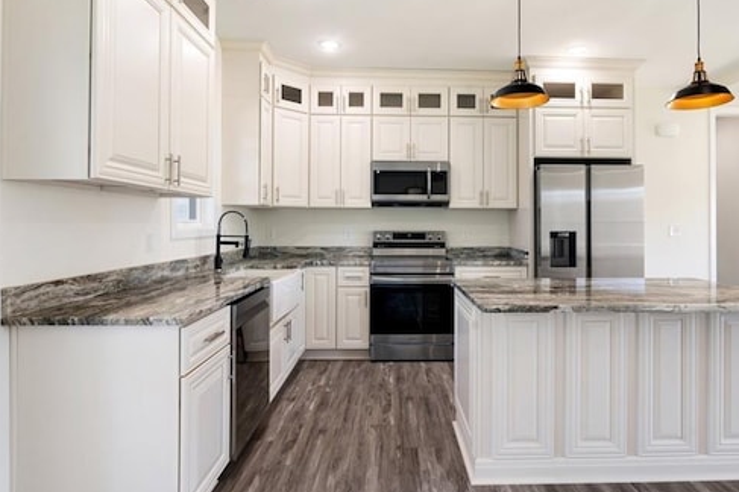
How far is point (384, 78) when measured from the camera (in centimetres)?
380

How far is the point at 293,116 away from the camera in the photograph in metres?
3.79

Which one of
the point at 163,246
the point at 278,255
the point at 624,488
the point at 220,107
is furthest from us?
the point at 278,255

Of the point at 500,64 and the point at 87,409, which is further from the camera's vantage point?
the point at 500,64

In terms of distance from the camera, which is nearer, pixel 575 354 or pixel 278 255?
pixel 575 354

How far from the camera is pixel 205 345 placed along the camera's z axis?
1.78 meters

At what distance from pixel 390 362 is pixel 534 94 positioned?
8.19 feet

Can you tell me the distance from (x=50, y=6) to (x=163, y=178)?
0.73m

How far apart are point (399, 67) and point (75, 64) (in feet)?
9.03

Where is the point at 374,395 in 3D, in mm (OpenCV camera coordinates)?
(50, 1051, 3000)

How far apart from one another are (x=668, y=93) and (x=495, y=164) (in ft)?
7.05

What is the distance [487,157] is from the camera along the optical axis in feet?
12.5

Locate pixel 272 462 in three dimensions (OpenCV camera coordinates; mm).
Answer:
(-481, 1096, 2228)

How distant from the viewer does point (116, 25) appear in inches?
62.2

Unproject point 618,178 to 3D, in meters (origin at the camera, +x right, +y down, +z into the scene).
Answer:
(2.16, -0.59, 3.34)

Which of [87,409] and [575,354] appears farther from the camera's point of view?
[575,354]

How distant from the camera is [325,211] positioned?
4.30 metres

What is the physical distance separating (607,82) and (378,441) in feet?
11.5

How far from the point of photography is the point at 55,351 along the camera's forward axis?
161 centimetres

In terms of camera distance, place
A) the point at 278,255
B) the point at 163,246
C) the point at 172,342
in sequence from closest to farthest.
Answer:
1. the point at 172,342
2. the point at 163,246
3. the point at 278,255

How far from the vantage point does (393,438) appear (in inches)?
94.9

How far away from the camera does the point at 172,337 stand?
1.58 meters

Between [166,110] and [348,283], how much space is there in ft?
7.08
